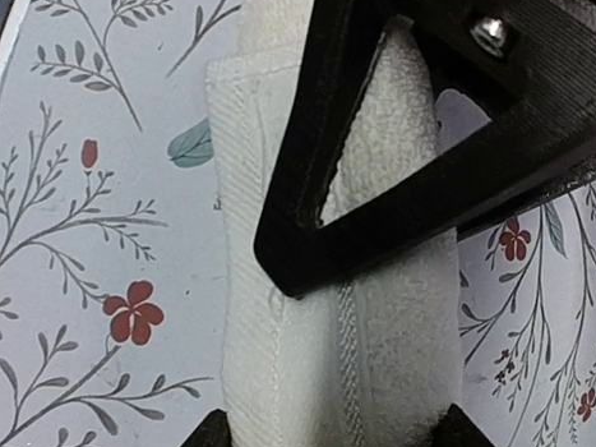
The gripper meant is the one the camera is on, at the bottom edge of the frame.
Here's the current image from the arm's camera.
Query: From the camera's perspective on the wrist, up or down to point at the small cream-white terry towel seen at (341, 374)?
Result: up
